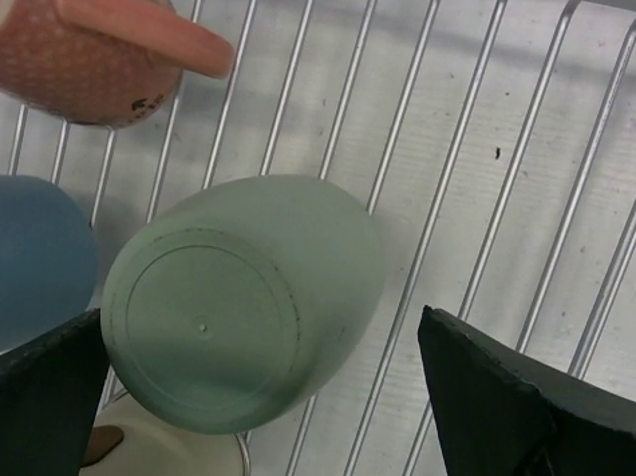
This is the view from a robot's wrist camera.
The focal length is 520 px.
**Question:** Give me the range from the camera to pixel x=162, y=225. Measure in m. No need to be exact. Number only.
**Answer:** 0.12

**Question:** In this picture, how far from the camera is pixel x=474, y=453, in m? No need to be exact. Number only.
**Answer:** 0.11

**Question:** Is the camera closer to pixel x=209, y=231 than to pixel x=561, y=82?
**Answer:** yes

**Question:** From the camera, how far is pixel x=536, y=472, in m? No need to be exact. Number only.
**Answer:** 0.08

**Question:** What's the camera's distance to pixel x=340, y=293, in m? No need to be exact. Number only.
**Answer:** 0.14

